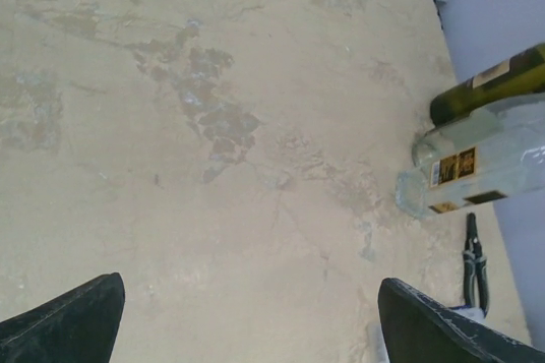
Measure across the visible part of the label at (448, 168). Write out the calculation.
Physical size ~ 6.5 cm
Edge pixels: (431, 175), (476, 159)
Size in pixels = sqrt((476 - 431)**2 + (175 - 159)**2) = 48 px
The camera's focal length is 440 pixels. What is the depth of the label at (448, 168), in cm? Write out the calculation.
Depth = focal length * physical size / size in pixels = 440 * 6.5 / 48 = 59.6 cm
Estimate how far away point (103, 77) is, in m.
0.448
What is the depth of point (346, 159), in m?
0.619
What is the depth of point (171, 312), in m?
0.431
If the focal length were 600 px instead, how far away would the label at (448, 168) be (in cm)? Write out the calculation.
Depth = focal length * physical size / size in pixels = 600 * 6.5 / 48 = 81.2 cm
